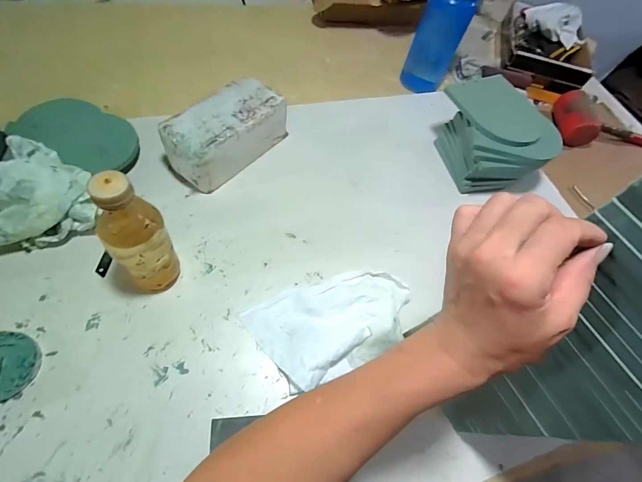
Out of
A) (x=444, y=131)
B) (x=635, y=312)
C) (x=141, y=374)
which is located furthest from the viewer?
(x=444, y=131)

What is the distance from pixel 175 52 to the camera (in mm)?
982

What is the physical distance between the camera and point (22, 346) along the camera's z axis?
43.4 cm

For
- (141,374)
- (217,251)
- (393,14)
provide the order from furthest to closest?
(393,14) → (217,251) → (141,374)

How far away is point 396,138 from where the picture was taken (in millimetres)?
763

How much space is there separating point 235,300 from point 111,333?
174 mm

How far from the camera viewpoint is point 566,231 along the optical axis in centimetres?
19.0

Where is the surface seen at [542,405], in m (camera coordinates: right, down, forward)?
(0.209, 0.156, 0.311)

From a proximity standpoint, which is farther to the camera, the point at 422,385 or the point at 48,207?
the point at 48,207

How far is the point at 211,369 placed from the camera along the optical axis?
1.512ft

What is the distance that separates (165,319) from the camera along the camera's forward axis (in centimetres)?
48.9

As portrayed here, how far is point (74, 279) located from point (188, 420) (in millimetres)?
270

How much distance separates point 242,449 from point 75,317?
36.9 cm

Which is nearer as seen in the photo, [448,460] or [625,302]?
[625,302]

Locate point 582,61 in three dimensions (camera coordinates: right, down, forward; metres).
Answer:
(0.766, -0.527, 0.966)

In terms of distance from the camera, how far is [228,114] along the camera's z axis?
0.571 meters

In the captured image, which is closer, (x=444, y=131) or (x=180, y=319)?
(x=180, y=319)

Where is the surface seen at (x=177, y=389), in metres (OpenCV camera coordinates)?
(-0.194, 0.200, 0.444)

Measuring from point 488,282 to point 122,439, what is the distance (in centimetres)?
46.2

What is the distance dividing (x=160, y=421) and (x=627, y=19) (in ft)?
6.609

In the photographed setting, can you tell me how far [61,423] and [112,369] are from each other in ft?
0.245

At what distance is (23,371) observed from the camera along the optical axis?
1.375 ft

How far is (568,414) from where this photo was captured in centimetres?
28.7
